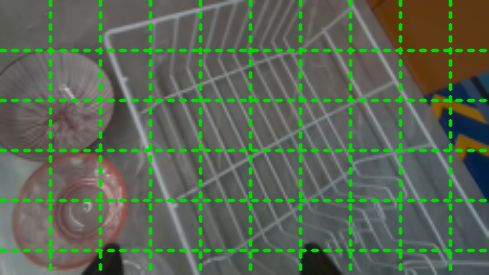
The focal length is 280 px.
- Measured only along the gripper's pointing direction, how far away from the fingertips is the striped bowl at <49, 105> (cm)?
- 23.4 cm
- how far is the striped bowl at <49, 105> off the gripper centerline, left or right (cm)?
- left 19.6 cm
